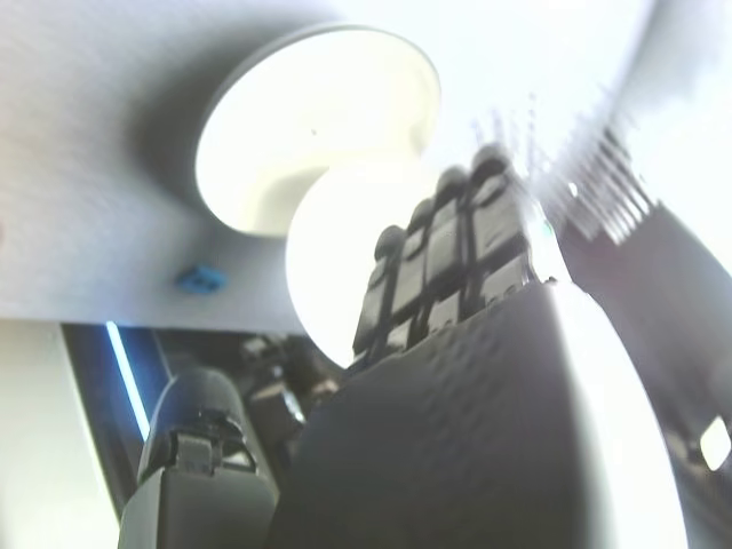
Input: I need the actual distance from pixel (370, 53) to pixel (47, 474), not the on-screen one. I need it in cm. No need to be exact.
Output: 59
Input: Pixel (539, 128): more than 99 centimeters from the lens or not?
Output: Nope
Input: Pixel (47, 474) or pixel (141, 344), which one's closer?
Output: pixel (47, 474)
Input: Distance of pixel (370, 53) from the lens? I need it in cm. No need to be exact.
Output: 24
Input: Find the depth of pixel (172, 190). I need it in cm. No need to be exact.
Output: 27
